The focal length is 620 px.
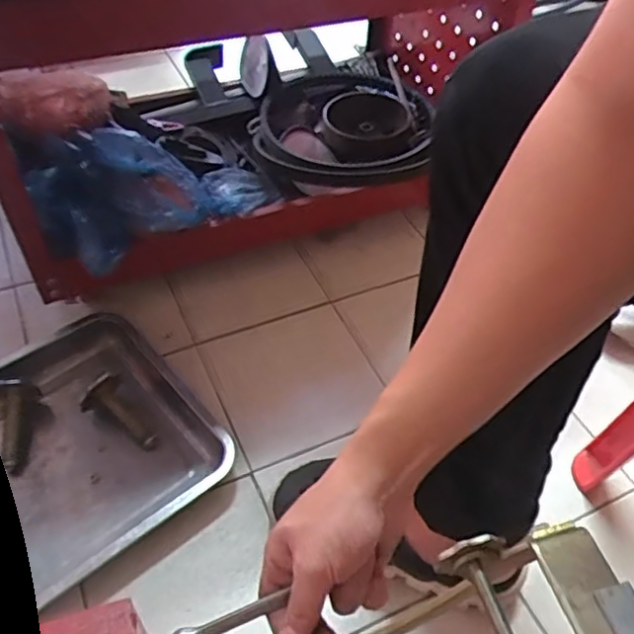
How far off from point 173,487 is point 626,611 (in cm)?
48.4

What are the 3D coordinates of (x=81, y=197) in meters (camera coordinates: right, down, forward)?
(-0.266, -0.136, 0.701)

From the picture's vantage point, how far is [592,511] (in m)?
0.693

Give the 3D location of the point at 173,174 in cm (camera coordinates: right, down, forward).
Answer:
(-17.5, -17.4, 75.5)

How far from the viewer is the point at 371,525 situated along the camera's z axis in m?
0.347

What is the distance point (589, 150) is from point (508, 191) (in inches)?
1.51

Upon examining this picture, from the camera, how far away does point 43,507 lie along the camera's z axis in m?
0.640

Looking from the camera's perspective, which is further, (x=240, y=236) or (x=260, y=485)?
(x=240, y=236)

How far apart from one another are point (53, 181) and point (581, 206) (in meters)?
0.593

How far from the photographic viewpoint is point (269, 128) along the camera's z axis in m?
0.862

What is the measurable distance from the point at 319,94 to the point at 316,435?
53.6cm

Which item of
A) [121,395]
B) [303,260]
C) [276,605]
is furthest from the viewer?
[303,260]

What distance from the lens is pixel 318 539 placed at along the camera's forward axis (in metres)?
0.348

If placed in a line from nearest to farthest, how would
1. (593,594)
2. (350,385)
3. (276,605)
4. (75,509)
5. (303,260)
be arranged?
(593,594) → (276,605) → (75,509) → (350,385) → (303,260)

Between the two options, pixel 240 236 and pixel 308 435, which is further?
pixel 240 236

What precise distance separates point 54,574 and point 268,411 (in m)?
0.277

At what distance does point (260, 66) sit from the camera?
0.925 metres

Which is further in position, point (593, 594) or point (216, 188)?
point (216, 188)

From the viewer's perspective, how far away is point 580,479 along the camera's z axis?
712 millimetres

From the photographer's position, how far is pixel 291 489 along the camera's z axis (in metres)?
0.630

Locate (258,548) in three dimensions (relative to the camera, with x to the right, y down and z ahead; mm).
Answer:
(-61, 239, 640)

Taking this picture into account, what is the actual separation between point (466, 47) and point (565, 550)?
77.6 cm

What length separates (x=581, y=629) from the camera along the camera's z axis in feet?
0.880
